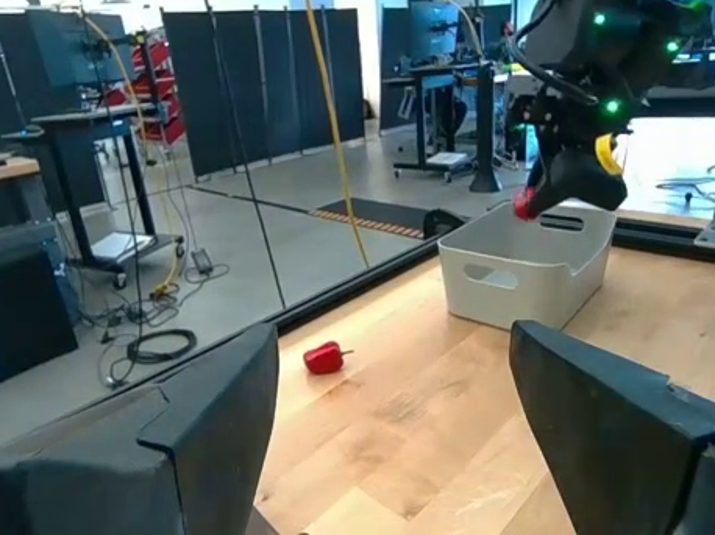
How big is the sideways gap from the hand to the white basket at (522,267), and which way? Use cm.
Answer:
Right 15.8 centimeters.
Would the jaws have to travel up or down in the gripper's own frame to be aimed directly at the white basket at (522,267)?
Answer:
Down.
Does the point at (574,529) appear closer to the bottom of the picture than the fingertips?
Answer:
Yes.
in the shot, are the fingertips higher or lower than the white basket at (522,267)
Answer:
Lower.
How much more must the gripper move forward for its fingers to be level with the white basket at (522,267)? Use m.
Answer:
Approx. 0.356 meters.
